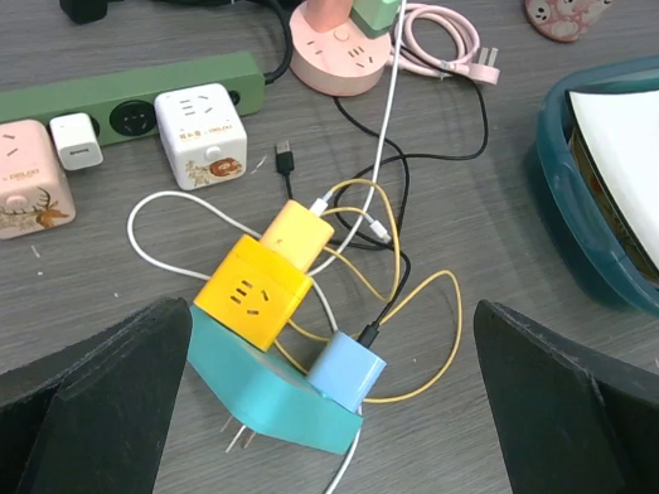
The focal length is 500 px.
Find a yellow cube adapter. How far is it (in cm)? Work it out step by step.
Position in the image: (251, 291)
Opposite edges: (218, 266), (290, 316)
Apparent span = sqrt((290 - 218)^2 + (316 - 266)^2) = 88 px
Actual span ≈ 5.9 cm
Distance = focal length * actual span / apparent span = 500 * 5.9 / 88 = 33.5 cm
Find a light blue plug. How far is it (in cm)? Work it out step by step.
Position in the image: (344, 372)
Opposite edges: (321, 355), (370, 389)
Apparent span = sqrt((370 - 321)^2 + (389 - 355)^2) = 60 px
Actual span ≈ 4.1 cm
Distance = focal length * actual span / apparent span = 500 * 4.1 / 60 = 34.2 cm
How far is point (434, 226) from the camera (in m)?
0.46
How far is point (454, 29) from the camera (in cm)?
54.9
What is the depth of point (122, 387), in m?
0.10
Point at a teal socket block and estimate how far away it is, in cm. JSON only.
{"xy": [260, 388], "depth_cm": 26.0}
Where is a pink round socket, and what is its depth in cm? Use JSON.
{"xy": [335, 58], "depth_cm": 45.9}
